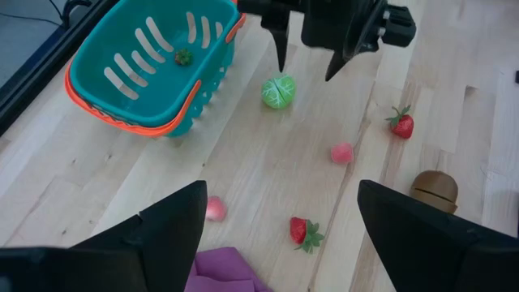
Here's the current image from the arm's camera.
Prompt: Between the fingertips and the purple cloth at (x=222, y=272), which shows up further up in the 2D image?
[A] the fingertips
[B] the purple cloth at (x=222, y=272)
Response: [A] the fingertips

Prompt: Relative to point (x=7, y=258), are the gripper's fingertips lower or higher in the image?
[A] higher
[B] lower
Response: [A] higher

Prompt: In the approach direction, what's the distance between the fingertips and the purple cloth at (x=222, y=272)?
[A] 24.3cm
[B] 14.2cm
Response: [B] 14.2cm

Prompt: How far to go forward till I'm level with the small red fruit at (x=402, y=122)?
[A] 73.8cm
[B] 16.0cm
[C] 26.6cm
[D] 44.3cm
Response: [C] 26.6cm

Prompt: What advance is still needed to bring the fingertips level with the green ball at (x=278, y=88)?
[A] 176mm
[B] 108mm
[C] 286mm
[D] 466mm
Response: [C] 286mm

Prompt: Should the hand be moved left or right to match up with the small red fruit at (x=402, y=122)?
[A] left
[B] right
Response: [B] right

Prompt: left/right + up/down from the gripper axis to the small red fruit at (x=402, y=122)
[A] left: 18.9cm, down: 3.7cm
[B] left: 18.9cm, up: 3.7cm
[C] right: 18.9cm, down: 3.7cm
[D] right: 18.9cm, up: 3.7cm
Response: [C] right: 18.9cm, down: 3.7cm

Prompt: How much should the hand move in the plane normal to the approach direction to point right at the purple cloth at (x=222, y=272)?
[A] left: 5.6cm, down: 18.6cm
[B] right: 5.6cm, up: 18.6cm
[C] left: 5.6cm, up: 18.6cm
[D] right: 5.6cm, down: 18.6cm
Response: [A] left: 5.6cm, down: 18.6cm

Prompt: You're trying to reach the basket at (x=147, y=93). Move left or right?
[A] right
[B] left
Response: [B] left

